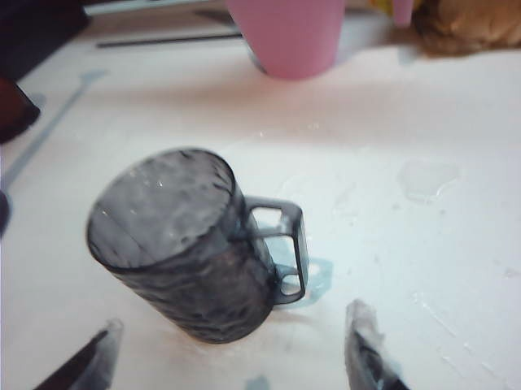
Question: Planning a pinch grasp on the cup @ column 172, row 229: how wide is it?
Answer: 7.2 cm

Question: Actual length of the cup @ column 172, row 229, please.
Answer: 12.4 cm

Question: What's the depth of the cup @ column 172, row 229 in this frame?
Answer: 22.3 cm

